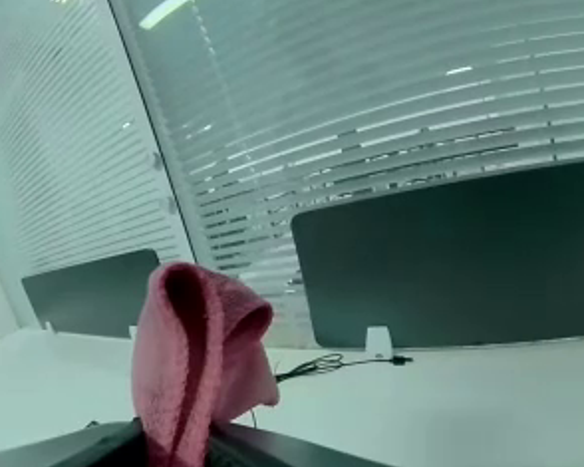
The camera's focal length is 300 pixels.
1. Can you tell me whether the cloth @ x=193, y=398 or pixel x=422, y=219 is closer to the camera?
cloth @ x=193, y=398
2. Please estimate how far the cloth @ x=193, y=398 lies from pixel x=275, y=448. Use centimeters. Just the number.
3.1
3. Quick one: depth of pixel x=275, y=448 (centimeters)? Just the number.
7.6
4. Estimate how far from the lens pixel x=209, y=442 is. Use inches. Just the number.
3.1
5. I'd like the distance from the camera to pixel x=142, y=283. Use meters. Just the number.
0.621
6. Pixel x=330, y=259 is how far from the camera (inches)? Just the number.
19.1
